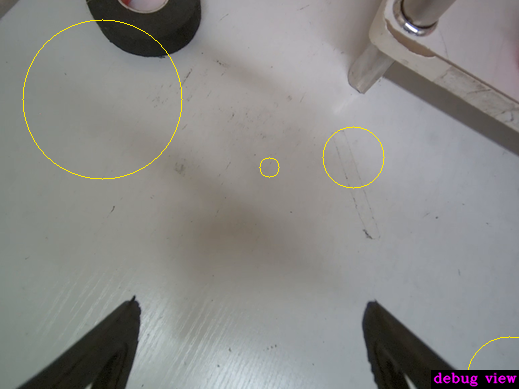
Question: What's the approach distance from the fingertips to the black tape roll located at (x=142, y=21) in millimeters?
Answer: About 149 mm

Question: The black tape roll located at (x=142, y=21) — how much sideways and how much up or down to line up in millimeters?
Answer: Left 85 mm / up 117 mm

